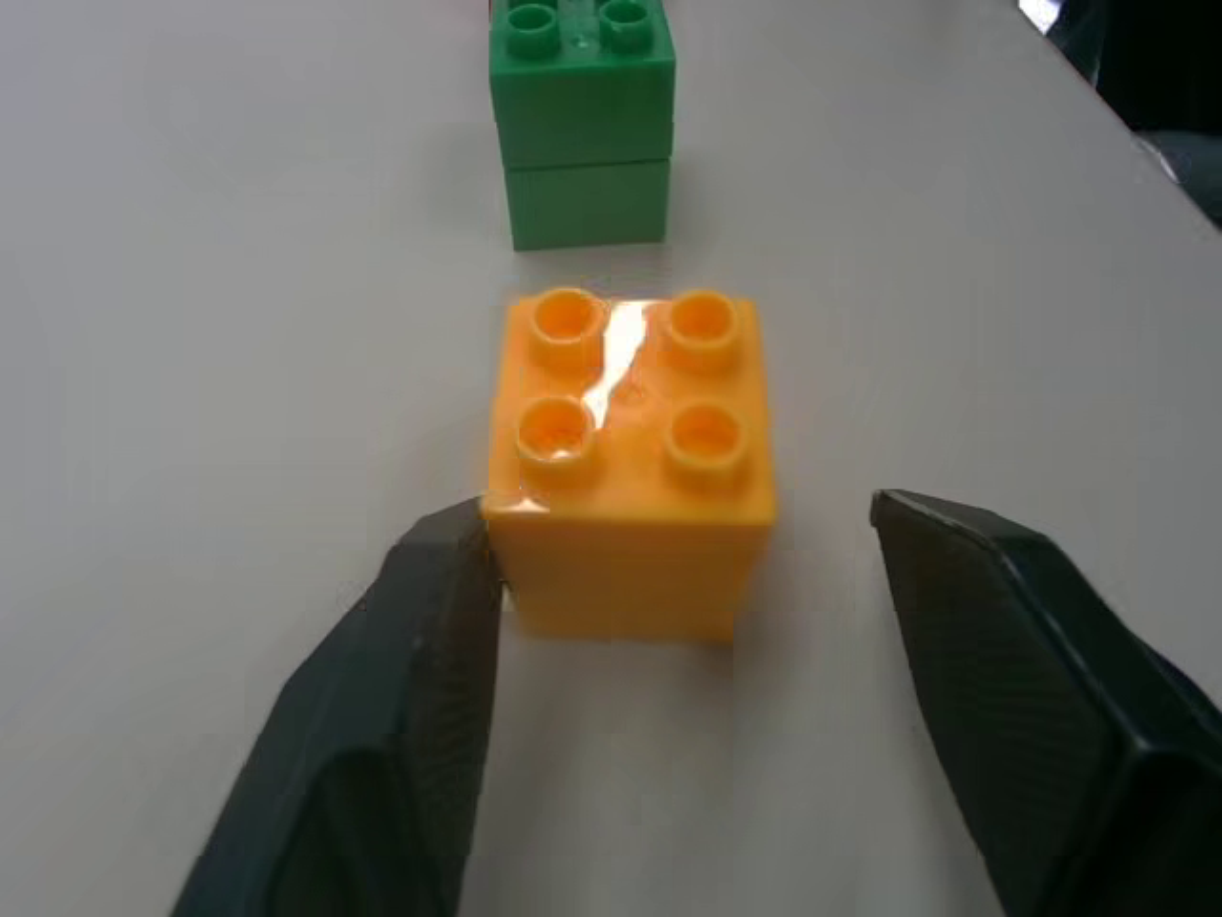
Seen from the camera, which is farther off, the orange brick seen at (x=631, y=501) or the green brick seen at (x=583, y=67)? The green brick.
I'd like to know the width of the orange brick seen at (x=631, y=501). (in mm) Roughly 31 mm.
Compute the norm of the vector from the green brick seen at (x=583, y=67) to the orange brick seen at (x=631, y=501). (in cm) Roughly 8.1 cm.
